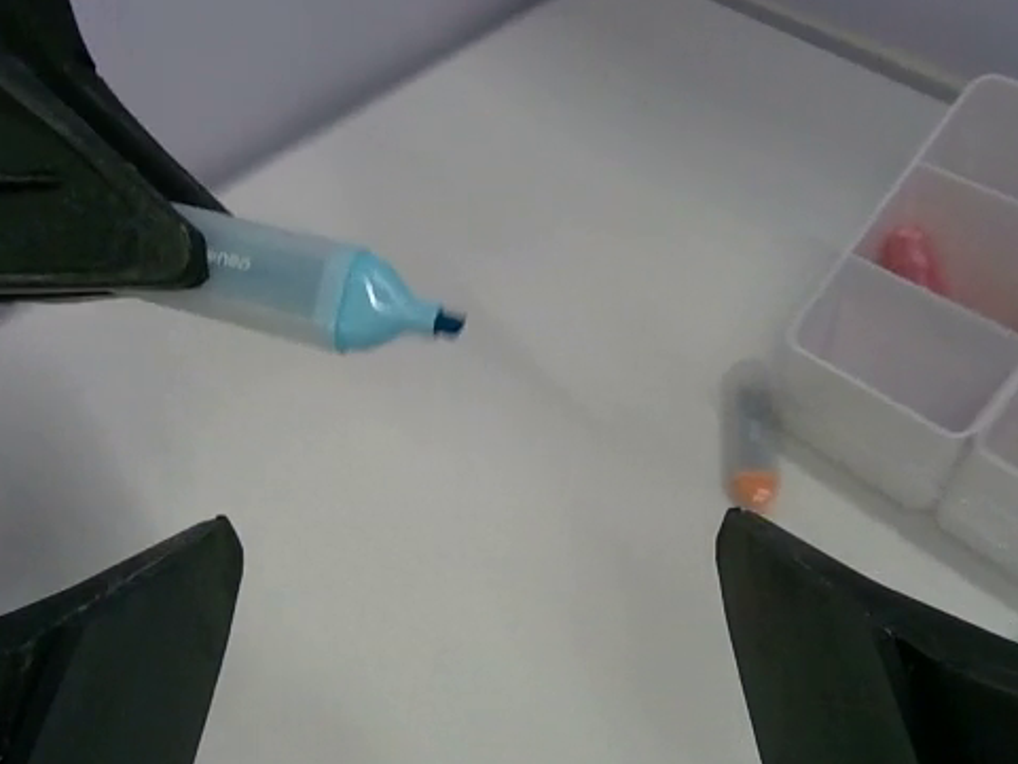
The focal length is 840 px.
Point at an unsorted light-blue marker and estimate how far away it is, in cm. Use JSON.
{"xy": [305, 288], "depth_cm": 17.0}
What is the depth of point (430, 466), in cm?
47.3
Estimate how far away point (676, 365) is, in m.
0.49
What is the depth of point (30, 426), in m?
0.54
